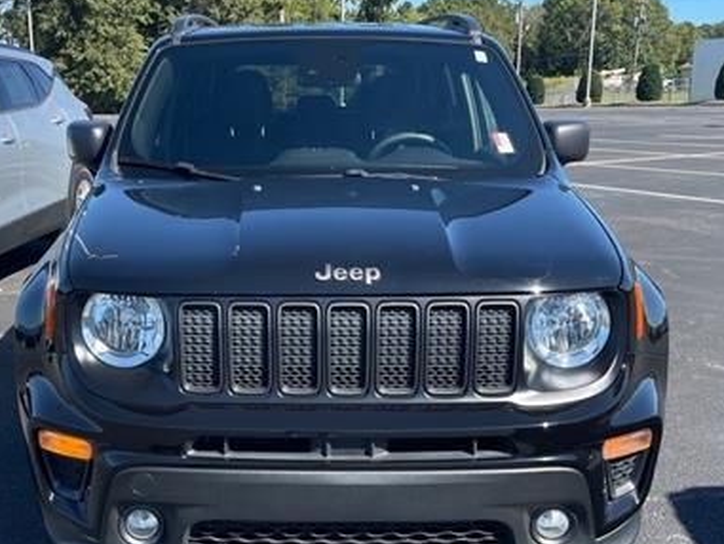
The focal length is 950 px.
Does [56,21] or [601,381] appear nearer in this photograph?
[601,381]

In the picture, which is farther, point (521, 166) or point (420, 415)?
point (521, 166)

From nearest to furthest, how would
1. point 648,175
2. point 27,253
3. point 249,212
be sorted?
point 249,212 < point 27,253 < point 648,175

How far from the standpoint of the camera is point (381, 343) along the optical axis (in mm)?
2498

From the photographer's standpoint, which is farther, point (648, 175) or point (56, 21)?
point (56, 21)

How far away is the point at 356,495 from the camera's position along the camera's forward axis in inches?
95.3

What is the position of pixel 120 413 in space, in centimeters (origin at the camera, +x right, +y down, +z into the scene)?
(-63, 37, 244)

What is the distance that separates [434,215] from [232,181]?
0.81 metres

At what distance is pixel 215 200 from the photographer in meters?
3.10

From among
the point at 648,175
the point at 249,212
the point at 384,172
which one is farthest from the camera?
the point at 648,175

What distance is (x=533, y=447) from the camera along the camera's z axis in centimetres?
249

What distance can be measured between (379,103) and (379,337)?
1596 millimetres

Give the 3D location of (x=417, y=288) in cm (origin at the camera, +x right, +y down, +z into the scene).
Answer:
(14, 4, 250)

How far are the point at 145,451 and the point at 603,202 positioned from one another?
10.4 m

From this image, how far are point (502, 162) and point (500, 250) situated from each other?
3.34 ft

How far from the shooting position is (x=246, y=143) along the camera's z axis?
365 centimetres

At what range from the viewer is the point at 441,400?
8.17 ft

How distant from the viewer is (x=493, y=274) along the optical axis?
2.55 metres

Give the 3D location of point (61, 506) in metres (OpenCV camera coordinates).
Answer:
(-0.84, 0.66, 2.59)

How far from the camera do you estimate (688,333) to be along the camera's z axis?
245 inches

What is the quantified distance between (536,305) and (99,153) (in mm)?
2069

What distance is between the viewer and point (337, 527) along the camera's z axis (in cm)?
249

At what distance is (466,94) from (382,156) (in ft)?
1.80
